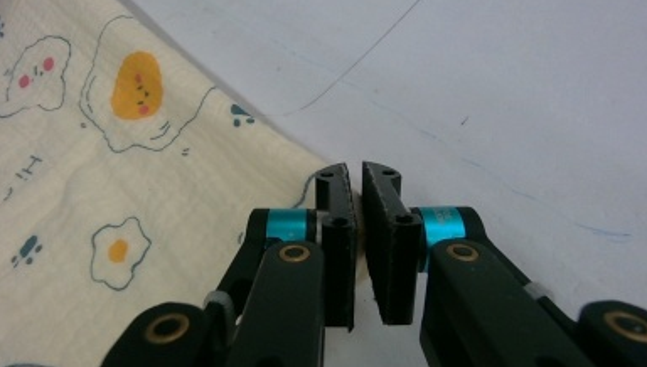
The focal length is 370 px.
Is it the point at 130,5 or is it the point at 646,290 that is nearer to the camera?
the point at 646,290

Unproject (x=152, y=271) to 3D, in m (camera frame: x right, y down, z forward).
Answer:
(-0.064, 0.033, 0.135)

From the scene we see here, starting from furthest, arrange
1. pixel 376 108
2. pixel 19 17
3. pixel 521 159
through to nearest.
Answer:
pixel 19 17, pixel 376 108, pixel 521 159

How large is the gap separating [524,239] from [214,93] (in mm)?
135

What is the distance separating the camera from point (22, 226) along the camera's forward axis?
16.9 centimetres

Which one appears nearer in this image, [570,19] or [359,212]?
[359,212]

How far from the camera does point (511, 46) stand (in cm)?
14.8

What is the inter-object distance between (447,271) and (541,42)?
0.412 feet

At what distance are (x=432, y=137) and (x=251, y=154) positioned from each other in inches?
2.73

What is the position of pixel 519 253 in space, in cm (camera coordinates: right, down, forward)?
(6.2, 2.2, 11.6)

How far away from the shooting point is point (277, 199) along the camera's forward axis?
0.131 metres

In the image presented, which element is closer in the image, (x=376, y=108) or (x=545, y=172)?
(x=545, y=172)

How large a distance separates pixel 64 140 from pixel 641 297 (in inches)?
9.62

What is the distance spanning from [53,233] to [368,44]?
167mm

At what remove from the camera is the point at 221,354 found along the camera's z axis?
0.198 ft

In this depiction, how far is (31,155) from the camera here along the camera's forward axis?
18.9 cm

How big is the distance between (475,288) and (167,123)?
152mm

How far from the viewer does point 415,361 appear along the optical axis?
0.111 m

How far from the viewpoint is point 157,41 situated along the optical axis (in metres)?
0.188

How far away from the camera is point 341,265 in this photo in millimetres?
77

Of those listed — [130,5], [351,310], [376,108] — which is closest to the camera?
[351,310]

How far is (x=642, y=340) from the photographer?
0.169ft

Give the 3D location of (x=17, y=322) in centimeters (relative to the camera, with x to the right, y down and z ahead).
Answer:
(-12.6, 5.7, 14.8)
